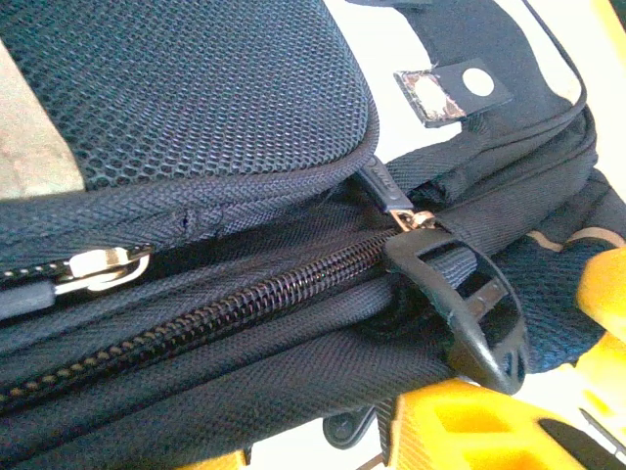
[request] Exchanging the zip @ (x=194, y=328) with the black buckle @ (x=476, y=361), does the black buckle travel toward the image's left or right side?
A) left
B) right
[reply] A
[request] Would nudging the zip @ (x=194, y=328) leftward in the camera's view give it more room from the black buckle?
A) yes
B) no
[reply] A
